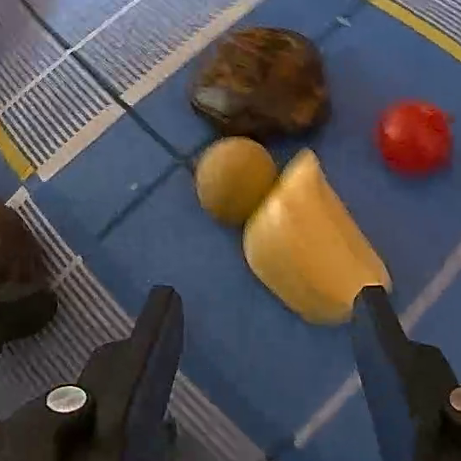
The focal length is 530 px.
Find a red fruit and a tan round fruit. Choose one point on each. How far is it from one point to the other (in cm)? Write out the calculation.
Red fruit: pixel (412, 131), depth: about 17.0 cm
Tan round fruit: pixel (236, 169), depth: about 16.6 cm
Gap in the image plane: about 5.9 cm
Depth gap = 17.0 - 16.6 = 0.4 cm
Distance = sqrt(gap in the image plane^2 + depth gap^2) = sqrt(5.9^2 + 0.4^2) = 5.9 cm
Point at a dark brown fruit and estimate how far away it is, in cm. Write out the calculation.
Position in the image: (260, 84)
Opposite edges: (190, 92), (324, 74)
Size in the image = sqrt((324 - 190)^2 + (92 - 74)^2) = 135 px
Actual size: about 4.8 cm
Depth = focal length * actual size / size in the image = 530 * 4.8 / 135 = 18.8 cm
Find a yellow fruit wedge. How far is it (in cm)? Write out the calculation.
Position in the image: (308, 250)
Opposite edges: (257, 278), (352, 217)
Size in the image = sqrt((352 - 257)^2 + (278 - 217)^2) = 113 px
Actual size: about 3.4 cm
Depth = focal length * actual size / size in the image = 530 * 3.4 / 113 = 15.9 cm
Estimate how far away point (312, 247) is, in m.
0.148
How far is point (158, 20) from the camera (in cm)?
22.2
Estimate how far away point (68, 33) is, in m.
0.220
